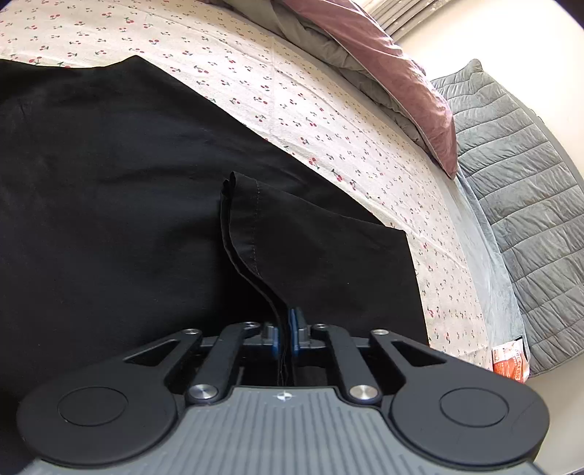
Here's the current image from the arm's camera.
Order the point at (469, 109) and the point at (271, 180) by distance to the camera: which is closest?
point at (271, 180)
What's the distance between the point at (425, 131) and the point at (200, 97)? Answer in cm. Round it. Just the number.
80
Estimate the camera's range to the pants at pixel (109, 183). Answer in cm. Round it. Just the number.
12
